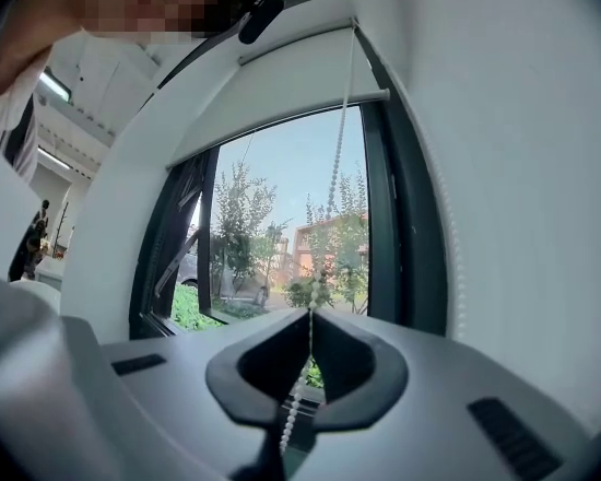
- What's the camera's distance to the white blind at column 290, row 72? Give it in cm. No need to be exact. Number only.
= 38
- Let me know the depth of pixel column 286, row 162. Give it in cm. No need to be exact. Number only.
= 51
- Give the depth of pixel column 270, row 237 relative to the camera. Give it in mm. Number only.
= 519
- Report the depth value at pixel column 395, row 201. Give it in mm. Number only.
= 222
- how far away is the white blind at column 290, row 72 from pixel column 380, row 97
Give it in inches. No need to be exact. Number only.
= 14
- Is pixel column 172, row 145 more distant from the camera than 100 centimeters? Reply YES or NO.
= NO
